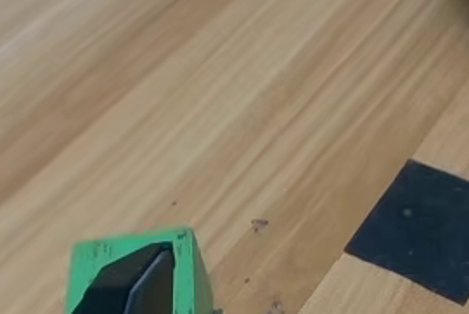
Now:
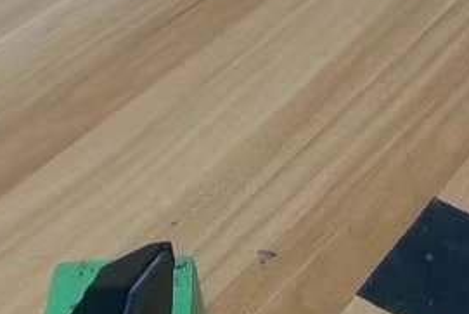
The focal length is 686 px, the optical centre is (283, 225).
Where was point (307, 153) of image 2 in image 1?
[290, 129]
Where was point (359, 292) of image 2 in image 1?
[345, 249]
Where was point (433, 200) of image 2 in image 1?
[408, 161]
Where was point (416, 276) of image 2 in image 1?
[396, 231]
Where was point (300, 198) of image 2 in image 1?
[287, 170]
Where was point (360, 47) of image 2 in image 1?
[334, 27]
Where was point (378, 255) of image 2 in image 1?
[360, 215]
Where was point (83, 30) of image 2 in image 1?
[75, 34]
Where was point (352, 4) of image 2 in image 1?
out of view
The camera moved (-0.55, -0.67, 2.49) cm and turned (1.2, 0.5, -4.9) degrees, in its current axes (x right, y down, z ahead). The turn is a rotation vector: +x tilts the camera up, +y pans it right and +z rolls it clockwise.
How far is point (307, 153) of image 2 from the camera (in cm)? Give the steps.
In image 1: (290, 129)
Lens distortion: small
Without the rotation = (290, 129) rotated by (-1.2, -0.5, 4.9) degrees = (292, 144)
Shift in x = 292 − 307 = -15 px
Pixels from centre = 292 − 283 = 9 px
Depth = (focal length × move right − pixels from centre × move ahead) / shift = (686 × (-0.55) − 9 × 2.49) / (-15) = (-377.3 − 22.41) / (-15) = -399.71 / (-15) = 26.6 cm
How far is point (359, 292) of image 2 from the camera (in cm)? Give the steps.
In image 1: (345, 249)
Lens distortion: small
Without the rotation = (345, 249) rotated by (-1.2, -0.5, 4.9) degrees = (336, 268)
Shift in y = 268 − 292 = -24 px
Pixels from centre = 268 − 225 = 43 px
Depth = (focal length × move down − pixels from centre × move ahead) / shift = (686 × (-0.67) − 43 × 2.49) / (-24) = (-459.62 − 107.07) / (-24) = -566.69 / (-24) = 23.6 cm
